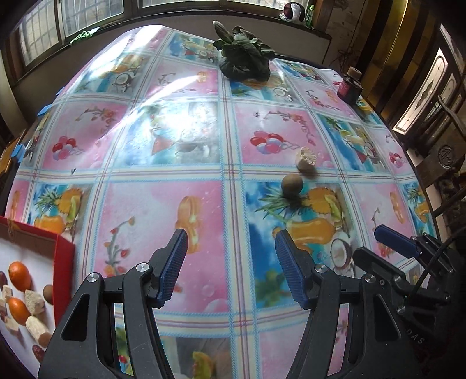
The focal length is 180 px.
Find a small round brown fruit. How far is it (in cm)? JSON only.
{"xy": [291, 183], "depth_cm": 16.9}
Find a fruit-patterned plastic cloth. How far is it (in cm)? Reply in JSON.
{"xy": [149, 145], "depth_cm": 19.8}
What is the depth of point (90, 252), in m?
0.13
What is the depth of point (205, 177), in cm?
18.2
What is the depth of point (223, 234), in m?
0.15
